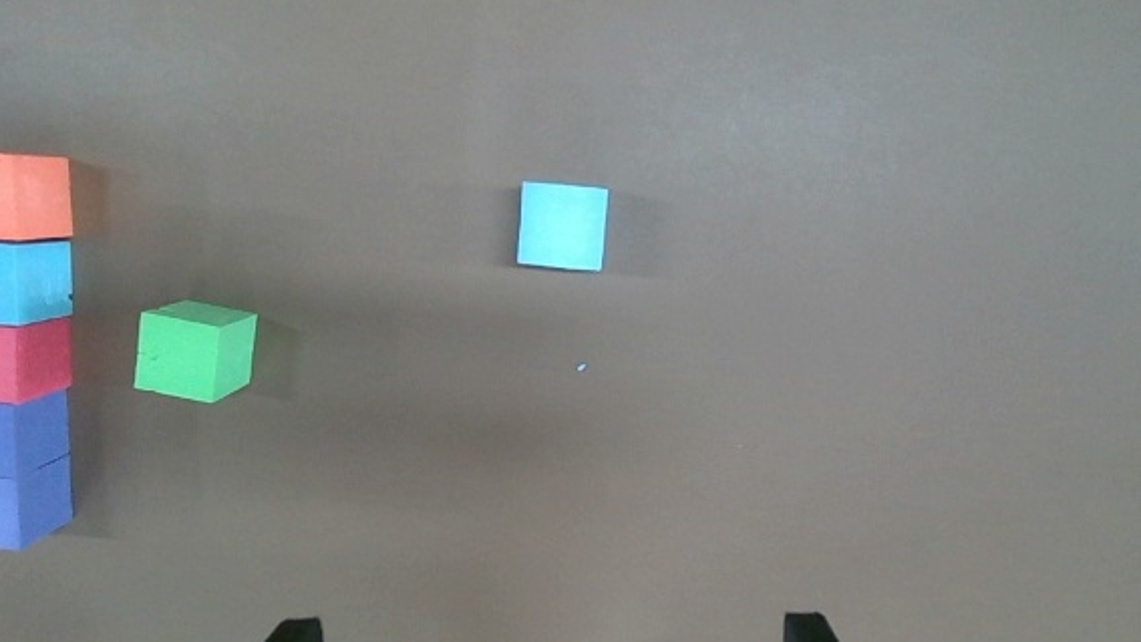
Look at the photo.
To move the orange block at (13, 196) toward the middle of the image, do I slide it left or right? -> Right.
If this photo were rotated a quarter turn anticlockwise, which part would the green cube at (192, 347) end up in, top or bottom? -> Bottom.
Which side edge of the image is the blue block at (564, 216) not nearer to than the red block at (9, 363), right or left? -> Left.
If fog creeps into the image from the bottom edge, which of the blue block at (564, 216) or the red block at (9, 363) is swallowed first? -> The red block.
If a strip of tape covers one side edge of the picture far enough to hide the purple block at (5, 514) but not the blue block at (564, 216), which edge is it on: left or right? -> Left.
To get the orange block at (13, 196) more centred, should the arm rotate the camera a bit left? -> Yes.
